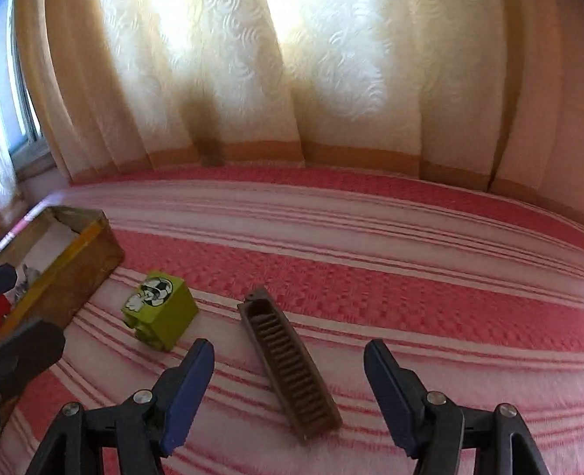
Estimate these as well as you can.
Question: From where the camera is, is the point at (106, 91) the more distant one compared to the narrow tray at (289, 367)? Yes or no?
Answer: yes

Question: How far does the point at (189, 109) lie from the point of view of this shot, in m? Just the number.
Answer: 0.345

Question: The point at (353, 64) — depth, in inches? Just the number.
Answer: 9.8

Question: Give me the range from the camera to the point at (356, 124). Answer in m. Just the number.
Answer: 0.298

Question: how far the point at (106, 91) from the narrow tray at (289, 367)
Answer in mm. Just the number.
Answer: 467

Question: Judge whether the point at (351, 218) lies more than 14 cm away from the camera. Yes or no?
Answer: yes

